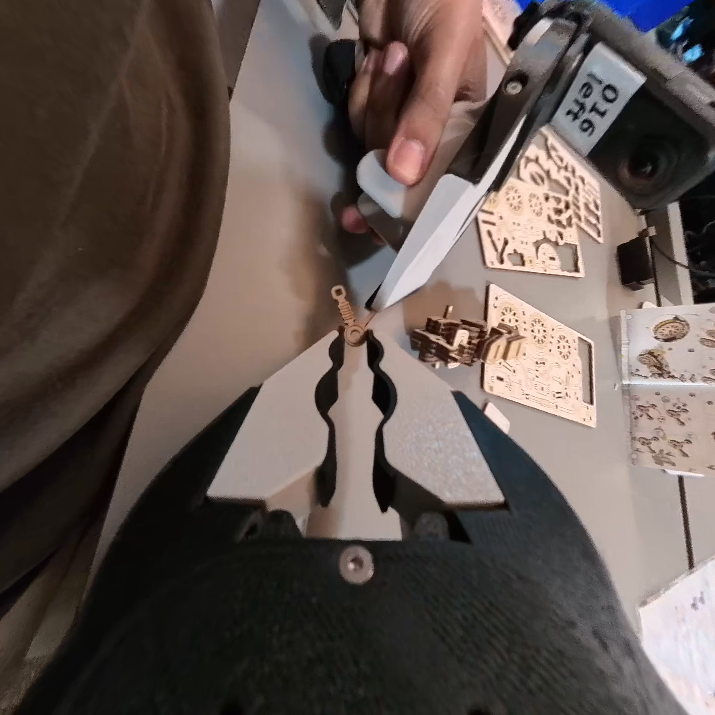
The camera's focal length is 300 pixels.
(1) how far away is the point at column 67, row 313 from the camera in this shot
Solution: 9.7 centimetres from the camera.
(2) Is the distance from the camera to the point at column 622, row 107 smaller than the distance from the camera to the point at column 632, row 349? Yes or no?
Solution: yes
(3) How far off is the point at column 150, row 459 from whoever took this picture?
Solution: 12.0 centimetres from the camera.
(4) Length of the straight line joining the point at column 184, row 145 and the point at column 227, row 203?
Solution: roughly 2.7 centimetres
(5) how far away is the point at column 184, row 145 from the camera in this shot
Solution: Estimated at 13.5 centimetres.
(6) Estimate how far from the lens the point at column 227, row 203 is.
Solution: Estimated at 15.1 centimetres.
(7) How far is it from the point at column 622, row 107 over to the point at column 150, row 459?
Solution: approx 26.9 centimetres
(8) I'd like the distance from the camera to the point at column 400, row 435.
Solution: Its depth is about 7.8 centimetres.
